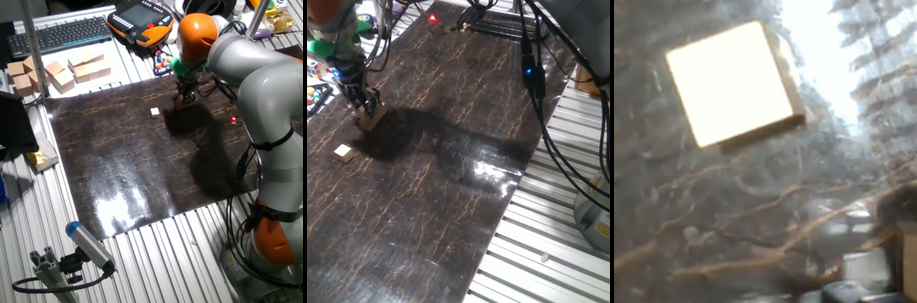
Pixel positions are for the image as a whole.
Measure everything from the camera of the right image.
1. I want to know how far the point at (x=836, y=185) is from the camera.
22.6cm.
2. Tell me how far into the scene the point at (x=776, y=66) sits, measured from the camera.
19.9cm.
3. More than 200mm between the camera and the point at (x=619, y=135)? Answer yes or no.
Yes.
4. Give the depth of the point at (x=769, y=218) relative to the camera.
23.0cm.
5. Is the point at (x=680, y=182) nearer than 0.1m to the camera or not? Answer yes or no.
No.
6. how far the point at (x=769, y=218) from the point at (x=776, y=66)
5.7cm.
